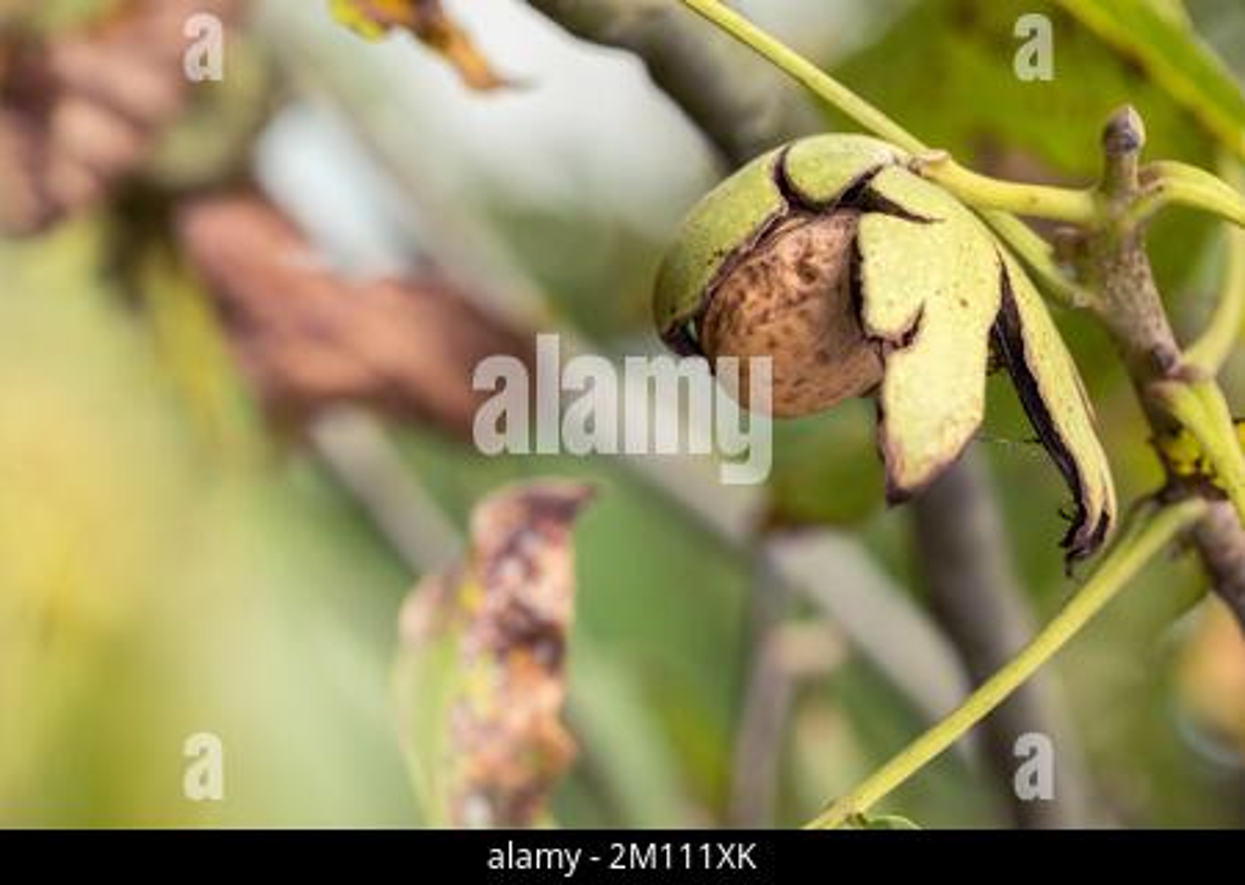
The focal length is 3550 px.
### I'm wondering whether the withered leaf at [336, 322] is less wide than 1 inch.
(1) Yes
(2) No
(2) No

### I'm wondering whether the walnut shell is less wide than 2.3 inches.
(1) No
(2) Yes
(2) Yes

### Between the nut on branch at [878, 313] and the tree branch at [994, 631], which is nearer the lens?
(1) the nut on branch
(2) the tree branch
(1) the nut on branch

